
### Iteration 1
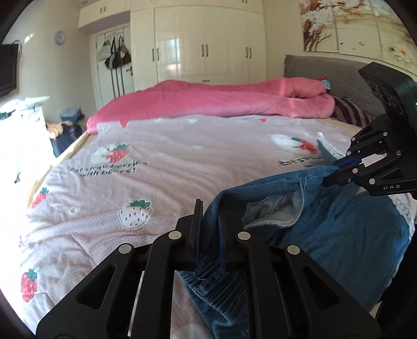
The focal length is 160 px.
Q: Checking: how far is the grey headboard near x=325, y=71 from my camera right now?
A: It's 46.2 in away.
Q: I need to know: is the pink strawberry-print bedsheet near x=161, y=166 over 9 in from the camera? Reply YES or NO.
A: YES
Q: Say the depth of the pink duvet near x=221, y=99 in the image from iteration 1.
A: Looks like 26.9 in.

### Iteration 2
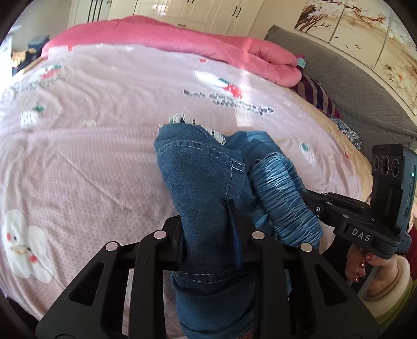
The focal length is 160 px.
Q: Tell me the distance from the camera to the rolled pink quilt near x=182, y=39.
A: Roughly 20.5 in from the viewpoint.

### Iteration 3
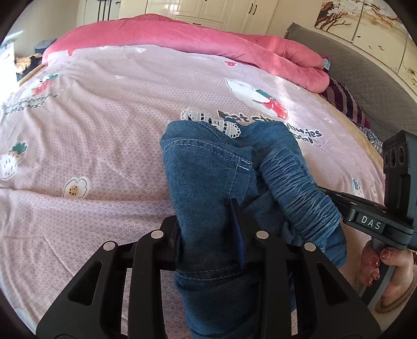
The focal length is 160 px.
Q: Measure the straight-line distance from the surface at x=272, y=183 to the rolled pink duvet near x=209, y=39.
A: It comes to 22.4 in.
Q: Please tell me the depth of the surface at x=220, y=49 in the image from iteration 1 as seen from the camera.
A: Maybe 85.0 in.
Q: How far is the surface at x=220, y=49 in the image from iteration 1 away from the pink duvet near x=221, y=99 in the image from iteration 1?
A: Somewhere around 87.3 in.
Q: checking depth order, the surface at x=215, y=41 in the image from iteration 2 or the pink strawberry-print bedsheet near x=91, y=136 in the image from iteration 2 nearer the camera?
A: The pink strawberry-print bedsheet near x=91, y=136 in the image from iteration 2, it seems.
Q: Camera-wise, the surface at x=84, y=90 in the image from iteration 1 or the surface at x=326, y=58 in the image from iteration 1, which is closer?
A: That would be the surface at x=326, y=58 in the image from iteration 1.
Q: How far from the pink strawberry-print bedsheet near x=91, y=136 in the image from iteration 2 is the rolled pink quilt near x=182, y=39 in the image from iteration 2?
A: 23.9 in
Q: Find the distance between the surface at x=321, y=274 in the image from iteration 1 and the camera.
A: Roughly 1.7 in from the viewpoint.
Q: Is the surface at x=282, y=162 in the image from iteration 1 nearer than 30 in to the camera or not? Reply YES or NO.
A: YES
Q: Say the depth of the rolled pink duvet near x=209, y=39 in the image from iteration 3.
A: 17.5 in, roughly.
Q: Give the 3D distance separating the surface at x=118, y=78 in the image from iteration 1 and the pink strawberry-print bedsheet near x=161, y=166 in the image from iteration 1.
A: About 124.7 in.
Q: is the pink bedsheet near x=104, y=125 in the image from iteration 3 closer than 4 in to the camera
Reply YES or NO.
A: NO
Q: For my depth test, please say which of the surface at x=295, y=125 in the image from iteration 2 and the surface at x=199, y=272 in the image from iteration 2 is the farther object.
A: Farther: the surface at x=295, y=125 in the image from iteration 2
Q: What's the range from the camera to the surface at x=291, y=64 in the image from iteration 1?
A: Somewhere near 65.5 in.
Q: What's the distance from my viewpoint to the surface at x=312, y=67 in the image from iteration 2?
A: Roughly 44.2 in.
